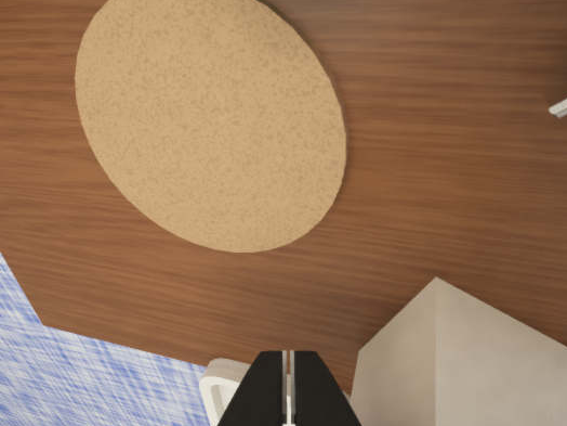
the coaster seen at (x=212, y=113) camera depth	4.7 inches
pixel (x=397, y=10) depth from viewpoint	3.7 inches
the block seen at (x=472, y=384) z-depth	4.3 inches
